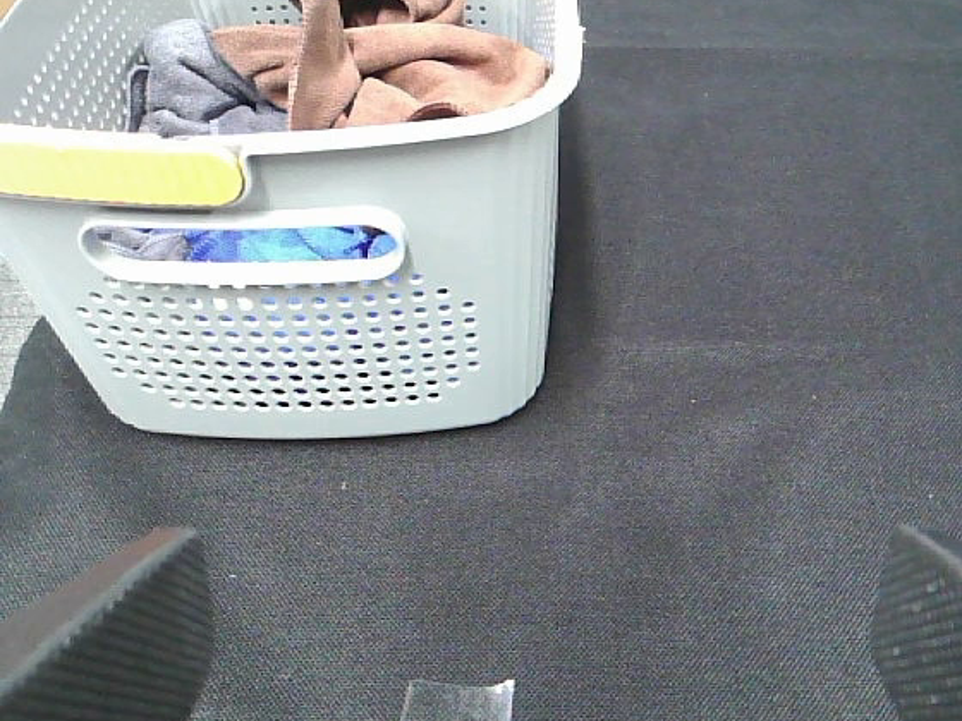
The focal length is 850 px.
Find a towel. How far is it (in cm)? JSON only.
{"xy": [399, 69], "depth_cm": 51.3}
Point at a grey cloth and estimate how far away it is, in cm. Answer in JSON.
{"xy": [189, 93], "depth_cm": 50.0}
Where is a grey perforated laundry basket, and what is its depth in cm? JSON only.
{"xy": [421, 339], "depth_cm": 37.9}
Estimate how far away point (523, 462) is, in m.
0.430
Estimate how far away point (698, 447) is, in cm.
43.7
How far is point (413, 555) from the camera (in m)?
0.396
